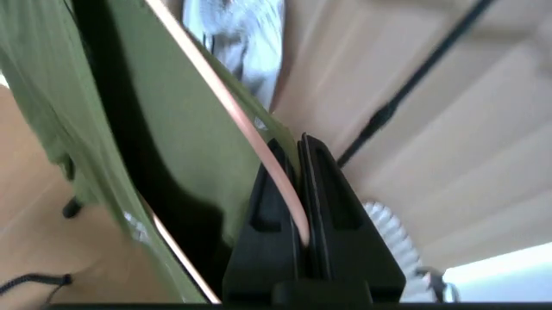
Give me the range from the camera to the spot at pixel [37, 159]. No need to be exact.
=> Around 102 centimeters.
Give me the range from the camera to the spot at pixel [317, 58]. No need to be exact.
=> Around 78 centimeters.
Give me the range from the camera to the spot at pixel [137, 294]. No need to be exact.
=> Around 90 centimeters.
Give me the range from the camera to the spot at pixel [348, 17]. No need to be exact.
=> Around 67 centimeters.
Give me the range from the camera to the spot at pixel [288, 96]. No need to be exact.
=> Around 90 centimeters.
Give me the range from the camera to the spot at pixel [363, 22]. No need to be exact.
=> Around 67 centimeters.
